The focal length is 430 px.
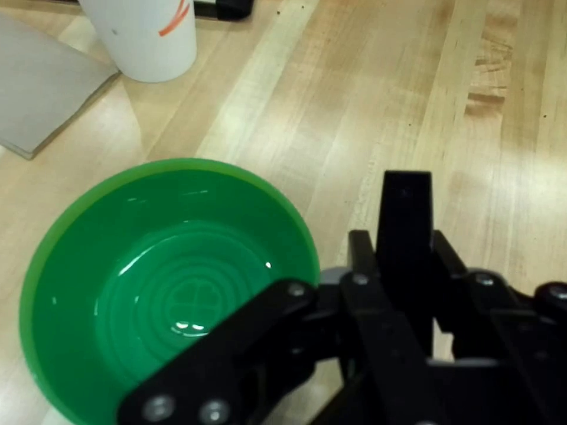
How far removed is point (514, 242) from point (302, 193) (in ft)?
0.44

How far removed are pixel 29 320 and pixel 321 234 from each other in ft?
0.49

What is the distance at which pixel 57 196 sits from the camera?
10.73 inches

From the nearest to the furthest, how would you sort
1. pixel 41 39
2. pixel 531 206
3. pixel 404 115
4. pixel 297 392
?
pixel 297 392
pixel 531 206
pixel 404 115
pixel 41 39

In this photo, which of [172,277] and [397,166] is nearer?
[172,277]

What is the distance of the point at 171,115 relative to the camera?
0.985 ft

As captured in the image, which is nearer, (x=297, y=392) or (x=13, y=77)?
(x=297, y=392)

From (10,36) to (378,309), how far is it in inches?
13.49

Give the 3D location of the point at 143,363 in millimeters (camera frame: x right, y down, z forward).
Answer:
(-67, 73, 216)

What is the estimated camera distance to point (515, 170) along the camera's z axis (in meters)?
0.28

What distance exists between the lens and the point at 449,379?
3.40 inches

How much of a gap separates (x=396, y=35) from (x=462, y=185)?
0.465ft

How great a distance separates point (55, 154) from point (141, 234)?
97 millimetres

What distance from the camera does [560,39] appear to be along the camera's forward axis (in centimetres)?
33.9

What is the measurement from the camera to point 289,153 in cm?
28.6

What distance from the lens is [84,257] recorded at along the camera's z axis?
216mm

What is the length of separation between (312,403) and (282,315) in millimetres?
130

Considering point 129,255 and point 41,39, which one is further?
point 41,39

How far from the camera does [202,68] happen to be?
0.32 metres

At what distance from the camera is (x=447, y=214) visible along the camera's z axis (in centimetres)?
26.5

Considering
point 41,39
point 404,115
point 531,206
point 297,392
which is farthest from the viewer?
point 41,39

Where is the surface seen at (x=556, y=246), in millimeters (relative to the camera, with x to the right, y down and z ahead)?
(168, 21, 254)

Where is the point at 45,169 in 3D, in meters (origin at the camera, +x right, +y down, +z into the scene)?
(-0.146, -0.026, 0.281)
